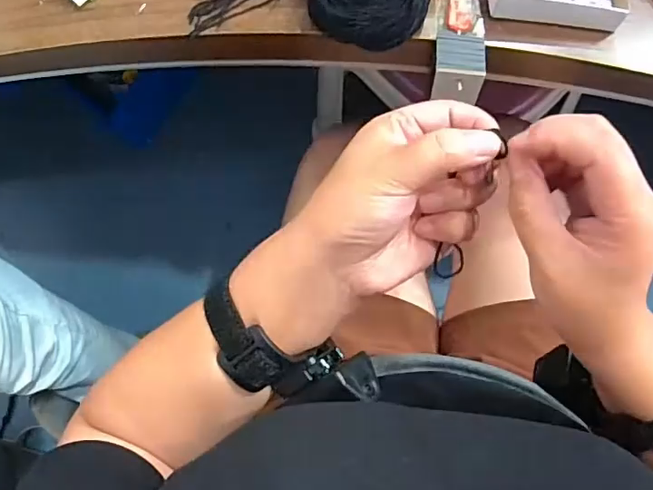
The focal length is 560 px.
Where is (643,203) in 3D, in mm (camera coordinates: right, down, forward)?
(140, -21, 221)

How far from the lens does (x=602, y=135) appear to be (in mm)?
212

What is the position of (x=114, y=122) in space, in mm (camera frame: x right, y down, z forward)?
(-447, -265, 1113)

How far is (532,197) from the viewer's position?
237 mm

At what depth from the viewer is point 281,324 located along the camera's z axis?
289 mm

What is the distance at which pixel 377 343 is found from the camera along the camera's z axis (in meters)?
0.498

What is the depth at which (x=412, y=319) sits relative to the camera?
525 mm

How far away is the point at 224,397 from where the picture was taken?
0.998 ft

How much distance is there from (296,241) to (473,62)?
17.2cm

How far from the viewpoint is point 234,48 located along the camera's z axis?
0.378 metres

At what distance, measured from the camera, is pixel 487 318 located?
0.469 metres

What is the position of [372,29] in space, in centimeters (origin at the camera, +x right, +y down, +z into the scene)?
(2.8, -13.6, 33.5)

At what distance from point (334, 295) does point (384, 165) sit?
0.073m

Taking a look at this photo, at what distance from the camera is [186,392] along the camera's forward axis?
30.4cm
